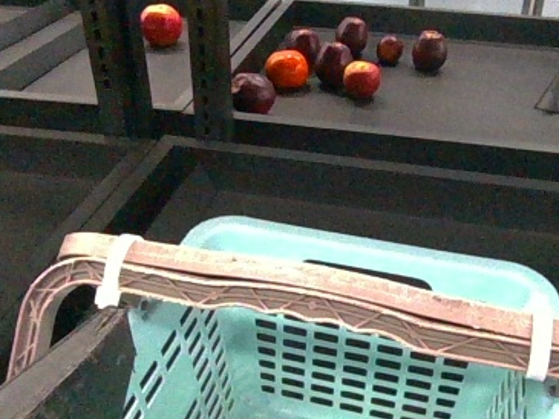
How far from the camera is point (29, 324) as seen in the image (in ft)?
1.014

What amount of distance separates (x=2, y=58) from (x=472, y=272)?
1.319 meters

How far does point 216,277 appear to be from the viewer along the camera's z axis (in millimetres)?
279

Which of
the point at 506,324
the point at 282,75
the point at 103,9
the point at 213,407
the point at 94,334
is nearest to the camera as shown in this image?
the point at 94,334

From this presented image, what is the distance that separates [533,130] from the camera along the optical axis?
3.520ft

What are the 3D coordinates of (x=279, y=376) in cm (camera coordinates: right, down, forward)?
(0.1, 15.2, 55.7)

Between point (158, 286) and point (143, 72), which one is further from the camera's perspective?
point (143, 72)

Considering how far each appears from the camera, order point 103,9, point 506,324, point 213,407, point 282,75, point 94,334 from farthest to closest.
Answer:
point 282,75, point 103,9, point 213,407, point 506,324, point 94,334

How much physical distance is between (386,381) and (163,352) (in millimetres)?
203

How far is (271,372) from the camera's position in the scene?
55.6 cm

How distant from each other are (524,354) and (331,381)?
1.045ft

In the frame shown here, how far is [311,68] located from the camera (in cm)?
131.4

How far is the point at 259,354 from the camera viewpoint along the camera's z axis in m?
0.551

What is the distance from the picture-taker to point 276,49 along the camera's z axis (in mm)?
1378

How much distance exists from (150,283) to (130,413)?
0.144m

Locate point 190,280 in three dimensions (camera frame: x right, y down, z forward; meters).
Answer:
(-0.039, 0.032, 0.279)

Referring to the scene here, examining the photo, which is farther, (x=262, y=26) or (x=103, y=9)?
(x=262, y=26)

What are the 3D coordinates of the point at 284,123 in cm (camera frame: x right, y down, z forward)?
(0.8, -13.4, 95.0)

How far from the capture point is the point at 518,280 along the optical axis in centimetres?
43.6

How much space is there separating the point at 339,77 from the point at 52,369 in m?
1.188

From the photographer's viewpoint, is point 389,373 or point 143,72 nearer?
point 389,373

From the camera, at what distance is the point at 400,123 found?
1106 mm

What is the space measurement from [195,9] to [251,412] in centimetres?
50.5
